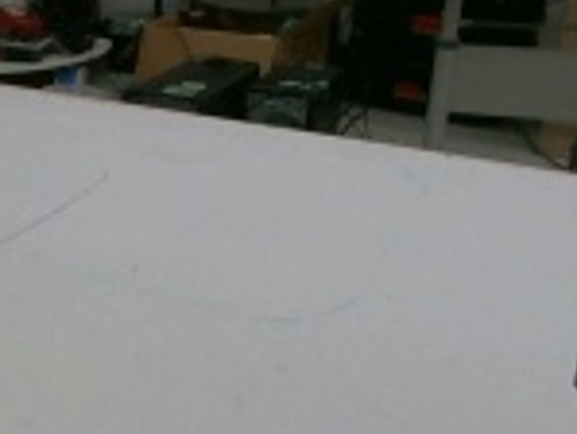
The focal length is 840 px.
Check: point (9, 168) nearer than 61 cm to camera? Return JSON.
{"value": true}

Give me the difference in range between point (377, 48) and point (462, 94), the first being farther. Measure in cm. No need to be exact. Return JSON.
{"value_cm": 98}

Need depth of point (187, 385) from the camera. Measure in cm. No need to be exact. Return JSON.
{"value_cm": 24}

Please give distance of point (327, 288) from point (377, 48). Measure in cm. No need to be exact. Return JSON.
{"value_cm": 265}

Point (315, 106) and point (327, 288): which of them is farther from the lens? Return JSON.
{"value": "point (315, 106)"}

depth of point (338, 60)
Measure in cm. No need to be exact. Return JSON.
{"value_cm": 293}

